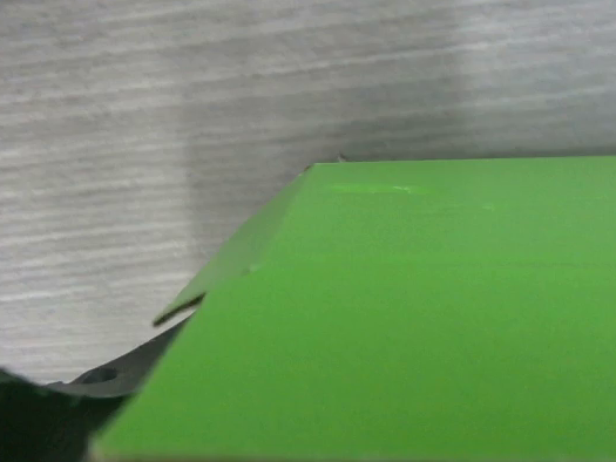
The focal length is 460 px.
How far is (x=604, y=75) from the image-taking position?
13.4 centimetres

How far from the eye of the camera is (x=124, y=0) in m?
0.15

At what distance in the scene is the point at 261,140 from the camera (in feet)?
0.49

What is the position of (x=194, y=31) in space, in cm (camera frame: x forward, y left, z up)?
(14.5, 3.6, 6.2)

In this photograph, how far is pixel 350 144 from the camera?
14.6 centimetres

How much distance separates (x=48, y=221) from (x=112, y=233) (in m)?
0.02

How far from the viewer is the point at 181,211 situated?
157 mm

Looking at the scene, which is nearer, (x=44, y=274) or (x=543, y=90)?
(x=543, y=90)

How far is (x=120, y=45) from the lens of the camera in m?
0.15

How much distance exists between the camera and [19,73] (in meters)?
0.15

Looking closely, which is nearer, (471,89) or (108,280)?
(471,89)

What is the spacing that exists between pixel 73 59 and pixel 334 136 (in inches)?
3.48

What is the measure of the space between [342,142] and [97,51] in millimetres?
84

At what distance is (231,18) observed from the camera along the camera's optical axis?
0.14 metres

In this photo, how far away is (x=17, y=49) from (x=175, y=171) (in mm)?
64

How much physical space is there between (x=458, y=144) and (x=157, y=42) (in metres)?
0.10

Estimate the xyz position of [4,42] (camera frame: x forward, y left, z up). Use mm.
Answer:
(153, 99, 61)

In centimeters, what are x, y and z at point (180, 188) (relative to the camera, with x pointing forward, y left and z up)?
(15.5, 4.3, 1.4)

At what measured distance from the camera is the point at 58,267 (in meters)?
0.17
